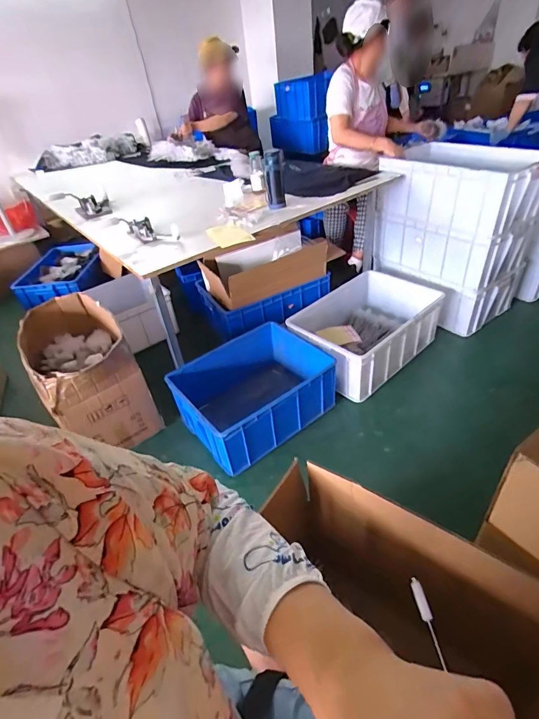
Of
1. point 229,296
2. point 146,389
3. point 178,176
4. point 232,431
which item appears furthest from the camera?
point 178,176

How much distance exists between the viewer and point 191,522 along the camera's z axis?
284 mm

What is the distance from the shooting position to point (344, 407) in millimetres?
1563

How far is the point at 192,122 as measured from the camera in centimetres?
243.1

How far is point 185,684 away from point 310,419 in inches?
51.87

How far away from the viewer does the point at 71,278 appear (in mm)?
2311

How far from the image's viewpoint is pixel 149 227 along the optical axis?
1.42m

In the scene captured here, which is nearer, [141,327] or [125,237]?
[125,237]

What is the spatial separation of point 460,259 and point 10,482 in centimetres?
178.9

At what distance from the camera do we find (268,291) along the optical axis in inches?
71.27

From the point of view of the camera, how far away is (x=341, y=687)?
19.4cm

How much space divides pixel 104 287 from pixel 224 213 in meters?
1.04

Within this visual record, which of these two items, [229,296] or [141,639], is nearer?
[141,639]

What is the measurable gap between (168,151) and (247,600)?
2.60 metres

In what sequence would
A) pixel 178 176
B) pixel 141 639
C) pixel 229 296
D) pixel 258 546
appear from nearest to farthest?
1. pixel 141 639
2. pixel 258 546
3. pixel 229 296
4. pixel 178 176

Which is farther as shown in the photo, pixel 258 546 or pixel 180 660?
pixel 258 546

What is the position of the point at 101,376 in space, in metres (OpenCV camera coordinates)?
(-0.552, 0.055, 1.272)

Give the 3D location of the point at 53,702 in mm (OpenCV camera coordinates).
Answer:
(-79, 126, 142)

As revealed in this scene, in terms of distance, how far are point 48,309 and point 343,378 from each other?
4.013 feet

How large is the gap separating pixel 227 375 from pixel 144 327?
1.758 feet

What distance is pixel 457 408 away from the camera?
1518 millimetres

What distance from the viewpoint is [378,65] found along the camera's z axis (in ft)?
6.30

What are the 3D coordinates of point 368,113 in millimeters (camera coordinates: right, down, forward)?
(454, -1125, 1774)
